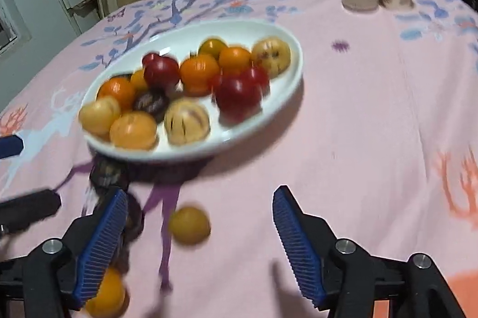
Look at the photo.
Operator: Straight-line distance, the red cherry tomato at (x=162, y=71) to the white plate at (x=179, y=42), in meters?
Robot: ~0.136 meters
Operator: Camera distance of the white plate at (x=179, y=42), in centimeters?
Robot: ~39.8 centimeters
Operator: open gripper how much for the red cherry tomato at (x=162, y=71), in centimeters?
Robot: ~3.7 centimeters
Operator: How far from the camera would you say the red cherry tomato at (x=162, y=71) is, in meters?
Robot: ~0.278 meters
